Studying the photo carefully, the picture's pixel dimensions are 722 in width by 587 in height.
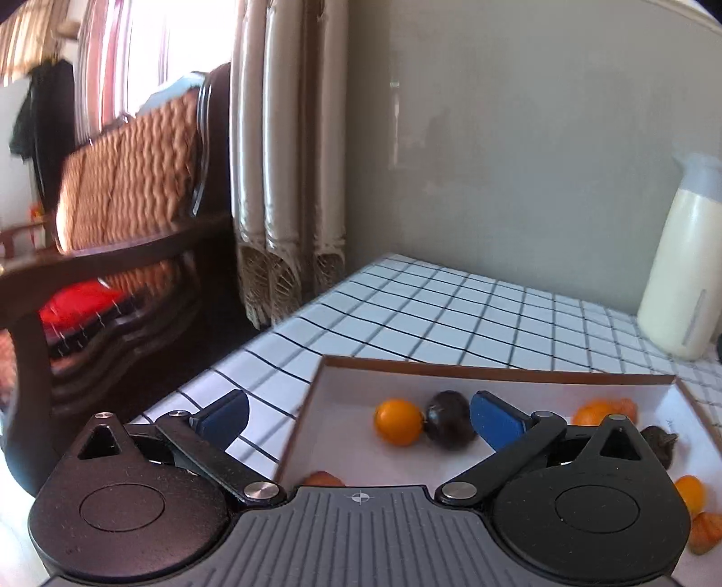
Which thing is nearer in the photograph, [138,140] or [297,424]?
[297,424]

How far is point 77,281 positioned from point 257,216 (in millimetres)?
315

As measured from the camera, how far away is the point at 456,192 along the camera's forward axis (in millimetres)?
506

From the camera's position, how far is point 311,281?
0.598m

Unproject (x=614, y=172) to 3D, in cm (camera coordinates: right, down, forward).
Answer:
(37.7, -20.4, 36.0)

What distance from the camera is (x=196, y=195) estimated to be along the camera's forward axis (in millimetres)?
582

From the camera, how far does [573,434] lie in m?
0.082

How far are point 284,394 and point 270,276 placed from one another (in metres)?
0.339

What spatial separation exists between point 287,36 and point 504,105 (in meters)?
0.355

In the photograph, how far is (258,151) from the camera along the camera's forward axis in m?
0.483

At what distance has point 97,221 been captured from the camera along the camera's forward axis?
845 mm

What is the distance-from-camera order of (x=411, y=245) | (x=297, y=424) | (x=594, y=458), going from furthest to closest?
(x=411, y=245) → (x=297, y=424) → (x=594, y=458)

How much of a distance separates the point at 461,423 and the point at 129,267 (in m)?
0.506

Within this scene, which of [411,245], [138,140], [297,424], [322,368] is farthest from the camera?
[138,140]

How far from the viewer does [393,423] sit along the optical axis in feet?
0.697

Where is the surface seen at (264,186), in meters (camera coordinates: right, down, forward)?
(-0.155, -0.201, 0.503)

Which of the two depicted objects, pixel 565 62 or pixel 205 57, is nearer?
pixel 565 62

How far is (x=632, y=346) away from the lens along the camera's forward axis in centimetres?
33.1

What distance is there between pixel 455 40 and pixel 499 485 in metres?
0.589

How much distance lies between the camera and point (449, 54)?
1.348 feet

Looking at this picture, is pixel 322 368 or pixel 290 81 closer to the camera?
pixel 322 368

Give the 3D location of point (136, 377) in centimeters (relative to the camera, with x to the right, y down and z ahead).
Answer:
(-40.7, 12.1, 50.4)

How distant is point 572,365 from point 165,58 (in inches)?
58.56
